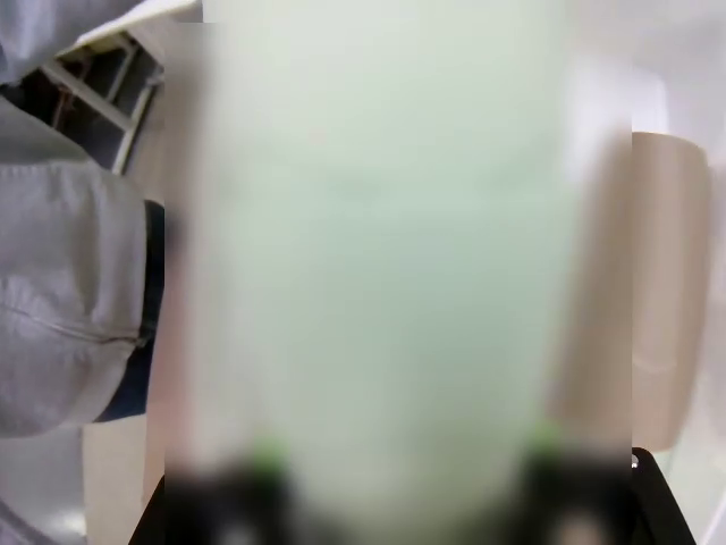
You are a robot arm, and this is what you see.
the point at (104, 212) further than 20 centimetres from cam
Yes.
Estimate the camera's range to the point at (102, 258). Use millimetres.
390 millimetres.
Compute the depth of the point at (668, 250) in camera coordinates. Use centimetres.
34.5 centimetres.
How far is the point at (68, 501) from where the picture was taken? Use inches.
57.7 inches.
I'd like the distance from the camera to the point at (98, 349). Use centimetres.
37.8 centimetres.
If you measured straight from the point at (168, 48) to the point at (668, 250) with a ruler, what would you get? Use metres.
2.102 metres.
